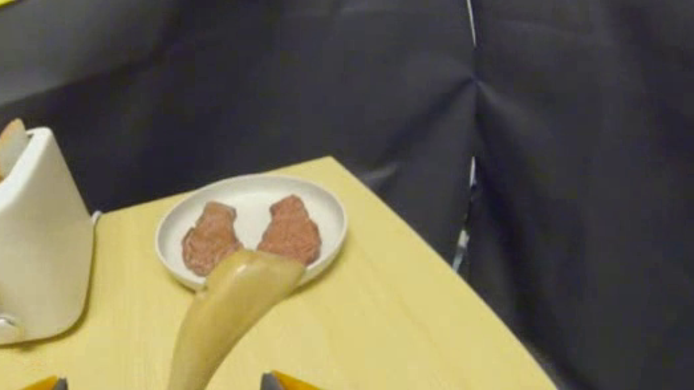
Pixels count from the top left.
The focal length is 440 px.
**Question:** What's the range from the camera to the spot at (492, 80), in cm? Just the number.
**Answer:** 78.3

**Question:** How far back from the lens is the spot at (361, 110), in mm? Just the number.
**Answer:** 760

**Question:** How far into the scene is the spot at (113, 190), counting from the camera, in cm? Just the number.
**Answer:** 59.2

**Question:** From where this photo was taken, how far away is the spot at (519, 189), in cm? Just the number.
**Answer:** 82.0

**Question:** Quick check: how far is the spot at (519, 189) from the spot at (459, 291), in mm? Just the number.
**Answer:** 530

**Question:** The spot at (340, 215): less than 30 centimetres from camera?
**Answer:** no

